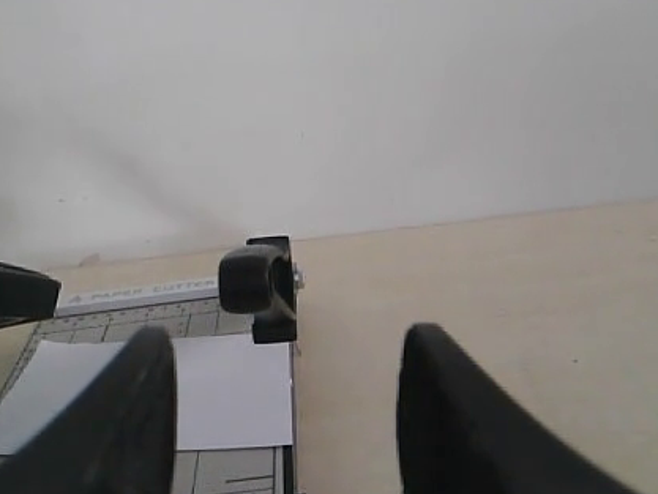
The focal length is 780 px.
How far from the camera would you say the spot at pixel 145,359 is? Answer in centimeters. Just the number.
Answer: 10.4
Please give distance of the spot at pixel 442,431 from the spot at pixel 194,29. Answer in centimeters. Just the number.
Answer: 56.5
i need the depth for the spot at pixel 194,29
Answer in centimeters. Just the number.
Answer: 61.3
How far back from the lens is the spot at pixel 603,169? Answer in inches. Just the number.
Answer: 27.3
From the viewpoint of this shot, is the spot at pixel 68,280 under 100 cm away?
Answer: Yep.
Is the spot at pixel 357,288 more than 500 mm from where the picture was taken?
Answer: Yep.
